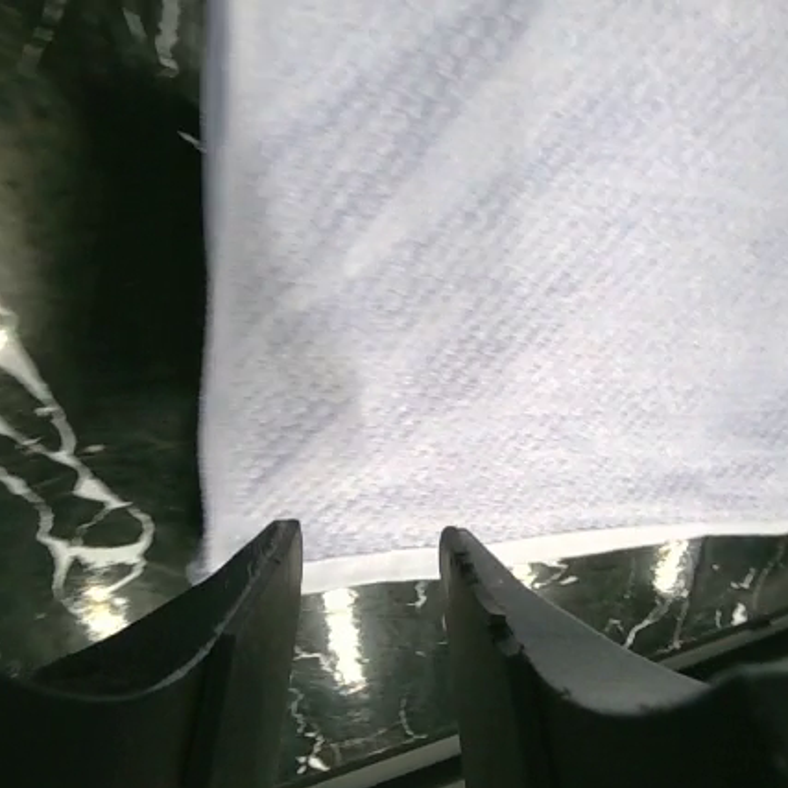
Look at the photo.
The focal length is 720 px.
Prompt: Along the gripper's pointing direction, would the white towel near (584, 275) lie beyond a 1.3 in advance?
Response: Yes

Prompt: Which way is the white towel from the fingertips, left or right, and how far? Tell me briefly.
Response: Roughly 2.1 in right.

